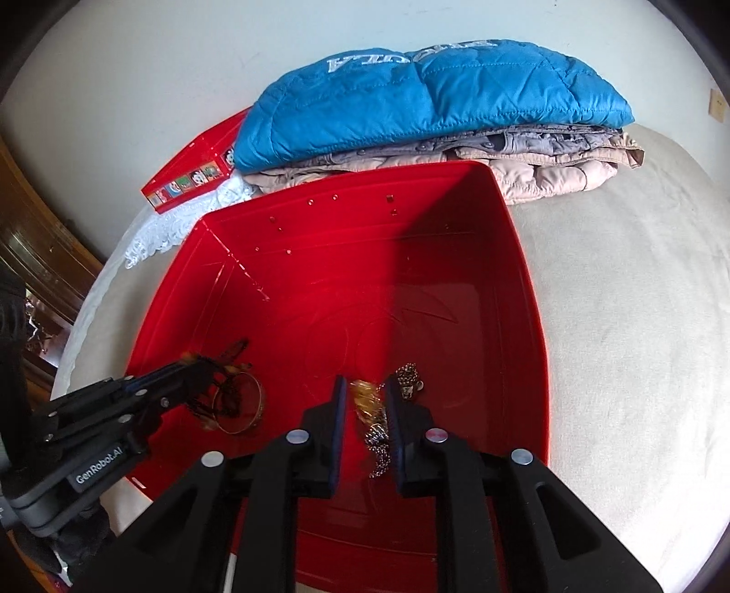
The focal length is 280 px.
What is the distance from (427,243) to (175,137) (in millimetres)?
726

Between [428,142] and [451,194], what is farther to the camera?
[428,142]

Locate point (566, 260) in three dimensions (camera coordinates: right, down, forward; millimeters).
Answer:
(152, -38, 170)

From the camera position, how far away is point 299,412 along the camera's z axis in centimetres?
17.1

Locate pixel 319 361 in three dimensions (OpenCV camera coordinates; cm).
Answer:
(-3.1, 3.4, 18.7)

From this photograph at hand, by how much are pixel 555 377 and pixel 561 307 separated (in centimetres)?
5.0

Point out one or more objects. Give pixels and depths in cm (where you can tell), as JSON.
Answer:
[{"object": "large red box", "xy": [516, 256], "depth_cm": 11.4}, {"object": "dark jewelled chain", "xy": [409, 379]}, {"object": "folded blue jacket", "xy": [434, 91], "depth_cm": 19.8}, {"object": "gold bangle", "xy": [246, 410]}, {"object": "small red tin", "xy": [190, 178], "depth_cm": 35.1}, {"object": "wooden cabinet", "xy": [41, 245]}]

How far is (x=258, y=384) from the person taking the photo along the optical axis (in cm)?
18.4

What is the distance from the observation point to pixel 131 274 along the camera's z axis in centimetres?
37.2

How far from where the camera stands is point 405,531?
11.7 centimetres

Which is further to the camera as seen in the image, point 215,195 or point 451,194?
point 215,195

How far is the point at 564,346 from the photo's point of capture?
14.3 centimetres

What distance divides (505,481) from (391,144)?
0.920ft

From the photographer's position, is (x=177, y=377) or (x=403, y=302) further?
(x=403, y=302)

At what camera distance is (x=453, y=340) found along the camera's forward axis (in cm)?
16.8

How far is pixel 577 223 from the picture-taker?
18.2 cm

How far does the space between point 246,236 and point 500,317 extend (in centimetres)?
22.5

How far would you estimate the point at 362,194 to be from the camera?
0.635ft
